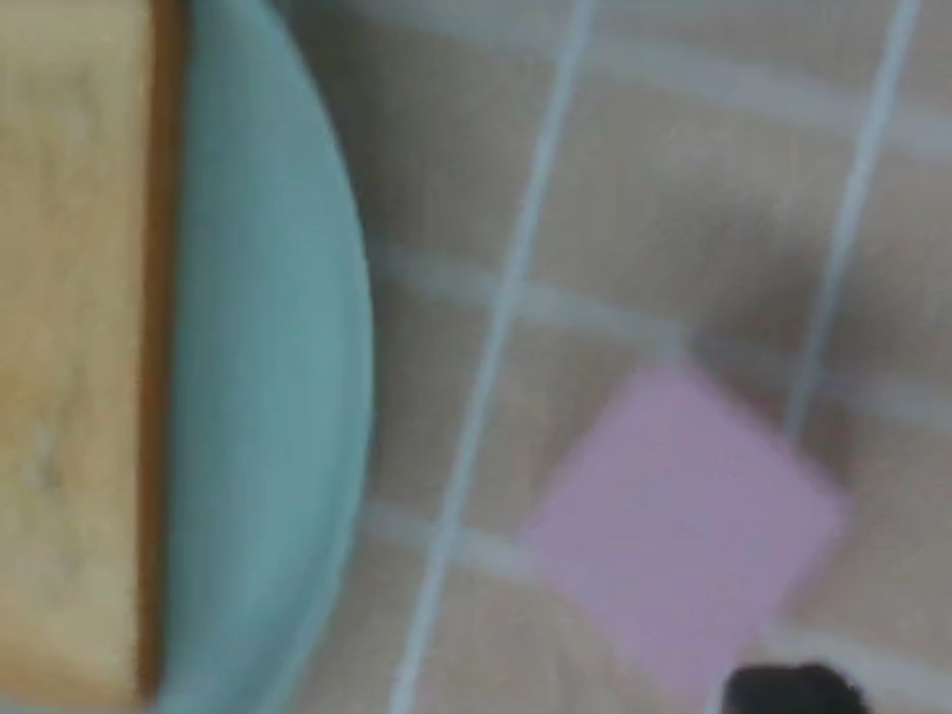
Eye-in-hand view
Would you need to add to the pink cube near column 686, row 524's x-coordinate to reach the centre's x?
no
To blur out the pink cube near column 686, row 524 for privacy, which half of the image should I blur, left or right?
right
